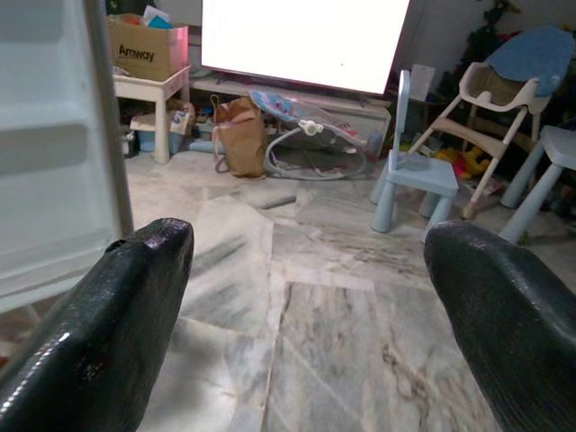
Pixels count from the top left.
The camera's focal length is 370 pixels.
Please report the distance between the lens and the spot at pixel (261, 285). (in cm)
120 cm

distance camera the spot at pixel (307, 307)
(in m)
1.14 m

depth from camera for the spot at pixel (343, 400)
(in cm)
91 cm

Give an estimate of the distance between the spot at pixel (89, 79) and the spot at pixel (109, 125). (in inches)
3 in

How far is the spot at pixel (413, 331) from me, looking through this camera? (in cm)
112 cm

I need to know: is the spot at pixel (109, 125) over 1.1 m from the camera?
No

